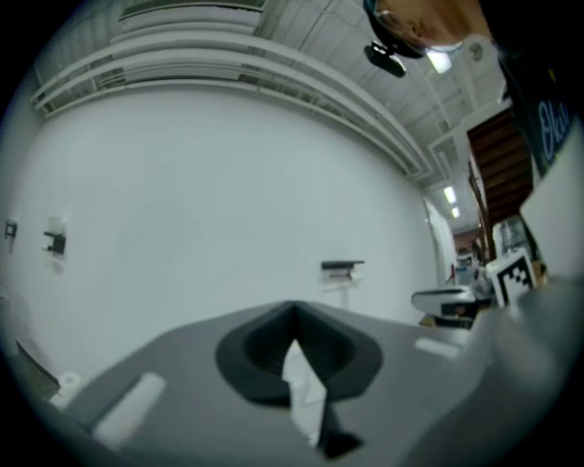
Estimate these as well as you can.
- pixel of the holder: (341,265)
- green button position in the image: Can't see any green button.
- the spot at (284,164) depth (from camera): 0.846 metres.
